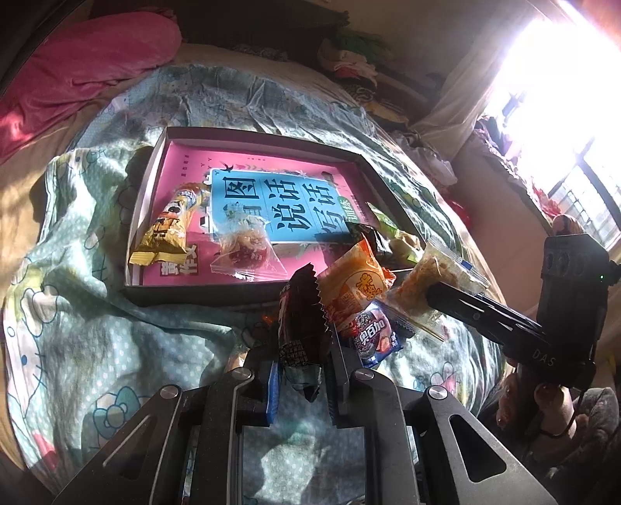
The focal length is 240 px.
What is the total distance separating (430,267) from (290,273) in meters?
0.115

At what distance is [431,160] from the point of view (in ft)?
4.000

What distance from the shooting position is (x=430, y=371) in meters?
0.212

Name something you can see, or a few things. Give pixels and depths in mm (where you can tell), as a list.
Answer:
- yellow snack (171, 225): 143 mm
- patterned quilt (96, 310)
- blue strawberry biscuit packet (375, 342): 190 mm
- grey box (194, 291): 141 mm
- clear red-filled packet (245, 245)
- orange snack packet (352, 287): 160 mm

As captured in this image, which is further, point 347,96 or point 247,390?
point 347,96

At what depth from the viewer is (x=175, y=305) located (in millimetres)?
145

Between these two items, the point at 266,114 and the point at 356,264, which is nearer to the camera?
the point at 356,264

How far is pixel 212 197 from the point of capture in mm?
227

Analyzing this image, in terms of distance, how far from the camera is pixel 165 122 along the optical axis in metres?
0.269

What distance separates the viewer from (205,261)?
0.599 feet

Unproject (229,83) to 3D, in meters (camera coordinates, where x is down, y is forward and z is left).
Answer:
(-0.429, 0.424, 0.180)

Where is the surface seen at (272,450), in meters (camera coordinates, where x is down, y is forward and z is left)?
(0.124, 0.125, 0.022)

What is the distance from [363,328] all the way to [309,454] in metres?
0.111

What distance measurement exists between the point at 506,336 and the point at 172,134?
1.249 ft

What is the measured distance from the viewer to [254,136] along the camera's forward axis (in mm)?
286

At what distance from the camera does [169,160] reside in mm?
227

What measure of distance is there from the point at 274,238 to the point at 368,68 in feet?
5.726
